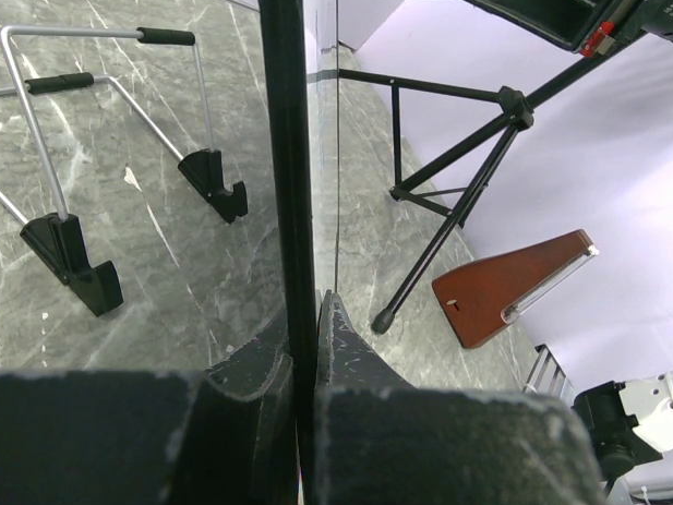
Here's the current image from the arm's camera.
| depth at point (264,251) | 0.414 m |
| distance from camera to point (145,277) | 0.315 m |
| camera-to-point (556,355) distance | 0.809 m |
